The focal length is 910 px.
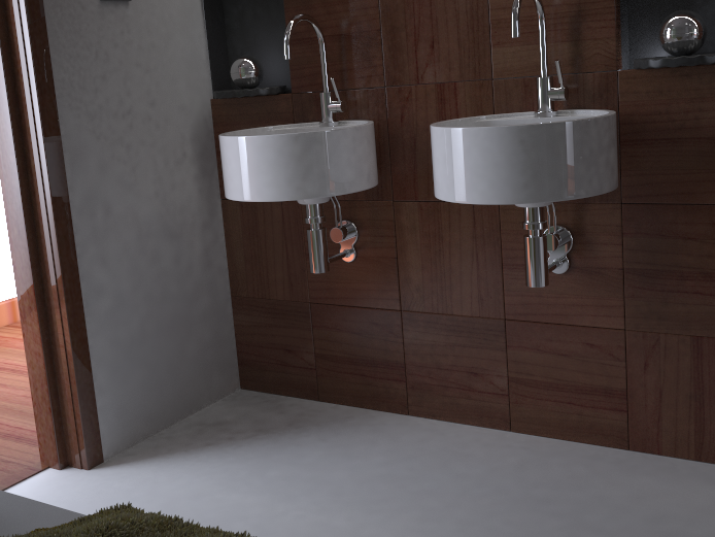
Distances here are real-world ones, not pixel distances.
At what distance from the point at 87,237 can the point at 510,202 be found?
45.7 inches

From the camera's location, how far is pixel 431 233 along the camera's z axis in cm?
252

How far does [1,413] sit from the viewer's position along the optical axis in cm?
295

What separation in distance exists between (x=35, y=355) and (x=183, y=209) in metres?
0.62

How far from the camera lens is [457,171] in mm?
1995

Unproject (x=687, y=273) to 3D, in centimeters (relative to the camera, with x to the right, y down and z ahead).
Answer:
(78, 1, 219)

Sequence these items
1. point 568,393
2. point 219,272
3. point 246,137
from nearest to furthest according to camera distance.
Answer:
point 246,137
point 568,393
point 219,272

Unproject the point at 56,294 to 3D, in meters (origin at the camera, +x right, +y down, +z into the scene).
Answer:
(-0.79, 0.07, 2.39)

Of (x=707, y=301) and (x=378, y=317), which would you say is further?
(x=378, y=317)

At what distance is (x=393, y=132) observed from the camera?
8.24 ft

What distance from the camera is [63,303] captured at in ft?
7.82

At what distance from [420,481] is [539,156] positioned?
2.86ft

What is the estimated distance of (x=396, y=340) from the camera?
266cm

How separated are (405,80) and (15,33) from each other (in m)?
1.02

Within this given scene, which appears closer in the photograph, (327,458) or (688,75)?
(688,75)

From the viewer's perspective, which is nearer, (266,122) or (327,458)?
(327,458)

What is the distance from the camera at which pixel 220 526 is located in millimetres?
2128

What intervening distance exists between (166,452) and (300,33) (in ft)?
4.09

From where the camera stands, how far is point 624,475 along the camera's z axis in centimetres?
224

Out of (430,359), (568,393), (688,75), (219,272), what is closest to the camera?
(688,75)

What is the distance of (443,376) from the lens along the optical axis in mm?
2606

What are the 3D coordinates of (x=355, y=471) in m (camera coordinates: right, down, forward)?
(0.00, 0.52, 2.36)

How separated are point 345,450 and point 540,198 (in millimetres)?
948
